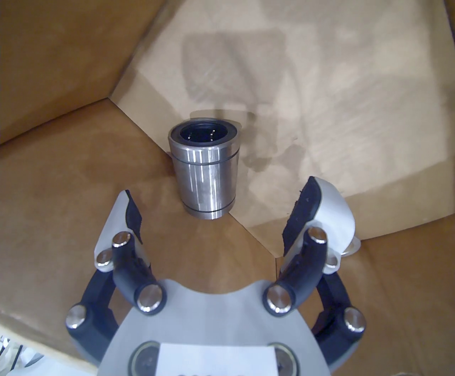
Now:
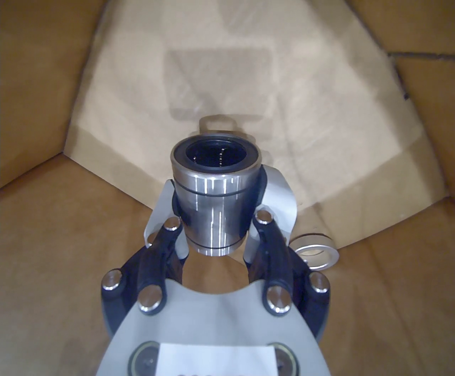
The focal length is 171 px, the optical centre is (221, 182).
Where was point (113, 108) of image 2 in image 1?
[184, 57]
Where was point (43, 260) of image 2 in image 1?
[93, 206]
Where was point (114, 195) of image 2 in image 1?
[156, 153]
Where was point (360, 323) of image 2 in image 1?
[374, 309]
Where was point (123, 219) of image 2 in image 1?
[165, 179]
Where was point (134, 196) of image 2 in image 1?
hidden
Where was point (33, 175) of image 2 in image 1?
[80, 115]
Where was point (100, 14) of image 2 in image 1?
out of view
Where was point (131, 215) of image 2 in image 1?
[172, 177]
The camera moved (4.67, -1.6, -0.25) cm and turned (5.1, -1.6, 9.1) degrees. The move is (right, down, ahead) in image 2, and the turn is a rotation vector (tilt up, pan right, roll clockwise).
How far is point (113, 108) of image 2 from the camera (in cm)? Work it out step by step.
Match in image 1: (184, 57)
Lens distortion: too large to triangulate
Depth by eye ~ 12.6 cm
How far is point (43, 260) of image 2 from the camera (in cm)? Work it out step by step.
Match in image 1: (93, 206)
Lens distortion: too large to triangulate
Depth by eye ~ 10.6 cm
